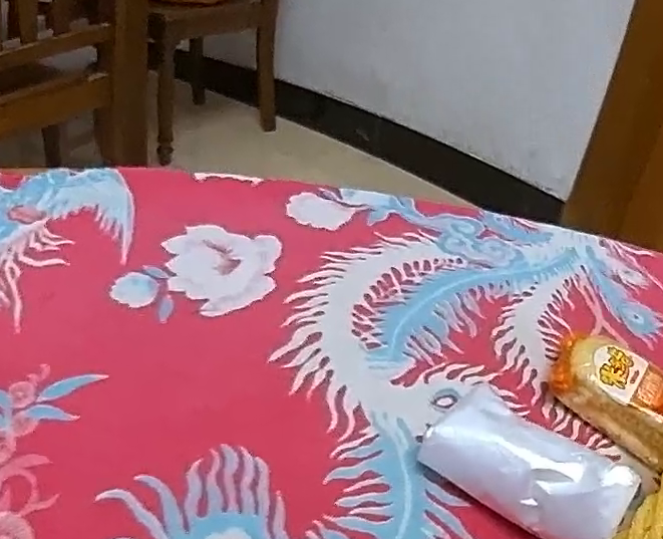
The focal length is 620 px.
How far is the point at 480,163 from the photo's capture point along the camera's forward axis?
160.1 centimetres

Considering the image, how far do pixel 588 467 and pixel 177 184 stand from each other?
0.279 metres

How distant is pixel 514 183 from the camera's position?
1558 millimetres

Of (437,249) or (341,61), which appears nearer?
(437,249)

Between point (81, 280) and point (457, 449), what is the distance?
18.8 centimetres

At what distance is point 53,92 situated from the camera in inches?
38.23

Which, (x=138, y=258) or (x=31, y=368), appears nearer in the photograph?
(x=31, y=368)

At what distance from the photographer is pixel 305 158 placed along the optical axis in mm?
1760

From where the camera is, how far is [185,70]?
211.9cm

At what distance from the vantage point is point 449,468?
0.198 metres

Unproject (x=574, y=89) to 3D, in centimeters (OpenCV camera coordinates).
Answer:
(55.9, -45.4, 136.2)

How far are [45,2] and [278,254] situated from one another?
890 millimetres

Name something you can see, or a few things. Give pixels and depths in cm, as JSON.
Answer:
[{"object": "red floral tablecloth", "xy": [49, 380], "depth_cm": 22.2}]

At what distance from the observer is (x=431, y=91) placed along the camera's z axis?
162.9 centimetres

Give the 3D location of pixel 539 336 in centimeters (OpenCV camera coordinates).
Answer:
(9.9, 3.0, 28.5)

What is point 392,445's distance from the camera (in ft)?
0.710

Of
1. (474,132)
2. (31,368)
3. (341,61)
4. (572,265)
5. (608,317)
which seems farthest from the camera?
(341,61)

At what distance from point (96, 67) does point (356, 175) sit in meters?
0.826
